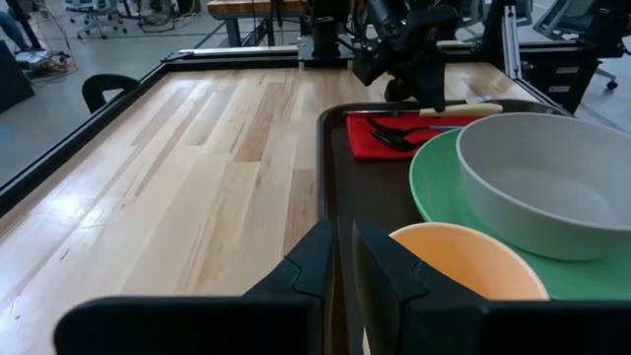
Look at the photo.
Is the cream-yellow handle to the gripper's left or to its right? Use a full sentence.
Answer:
To reach the cream-yellow handle, the hand has to go right.
how far left-right is the white bowl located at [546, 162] relative to the hand
(in centimetres) Use a full sentence.
Answer:
The left-right offset of the white bowl with respect to the end effector is 23.3 cm right.
Do you need to move left to be aligned with the soft red cloth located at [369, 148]?
Answer:
No.
How far forward along the gripper's axis does the cream-yellow handle sit relative to the gripper's fingertips? (in centimetres) Use a full sentence.
Answer:
Along the gripper's pointing direction, the cream-yellow handle lies ahead of the fingertips by 38.2 cm.
